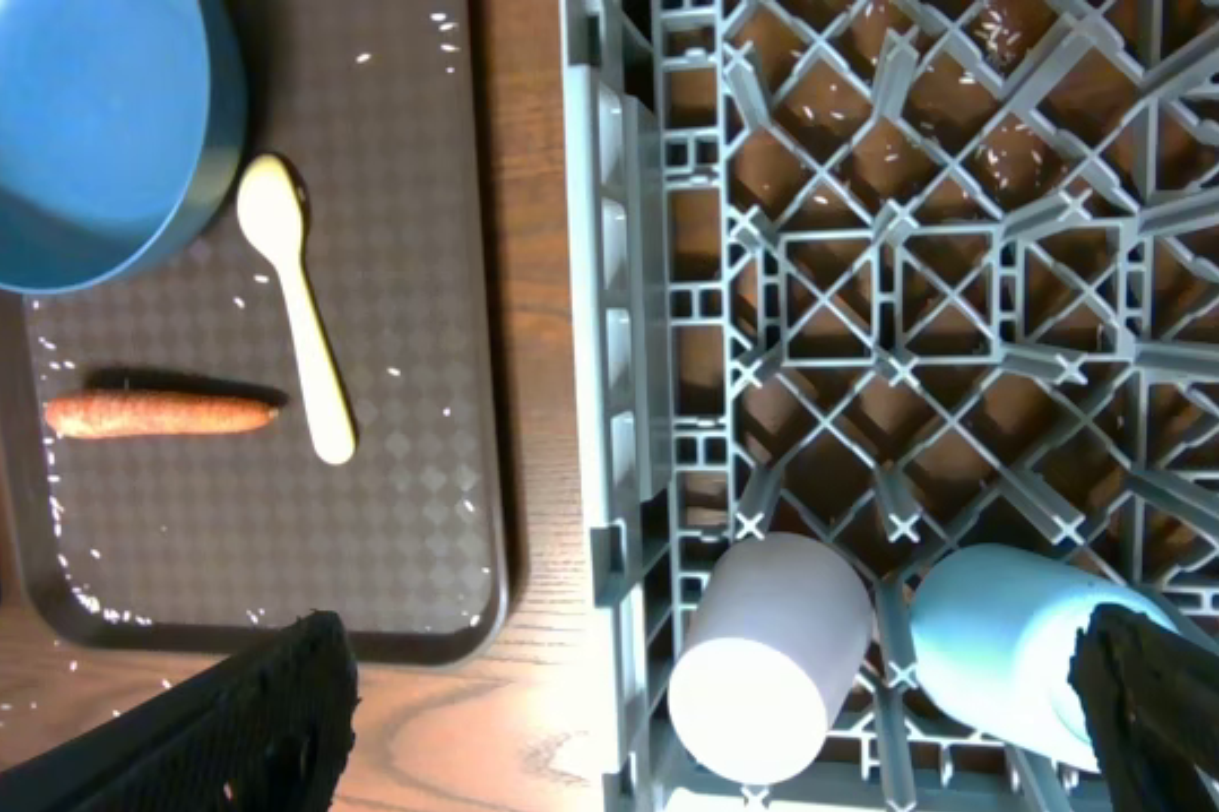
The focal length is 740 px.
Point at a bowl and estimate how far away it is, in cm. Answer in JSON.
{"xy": [111, 71], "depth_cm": 38.0}
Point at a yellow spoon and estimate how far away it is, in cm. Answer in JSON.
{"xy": [267, 206], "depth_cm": 36.7}
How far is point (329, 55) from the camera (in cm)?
36.0
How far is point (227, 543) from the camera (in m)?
0.405
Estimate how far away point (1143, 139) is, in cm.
29.3
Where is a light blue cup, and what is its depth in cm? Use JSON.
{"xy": [1003, 609], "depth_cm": 25.0}
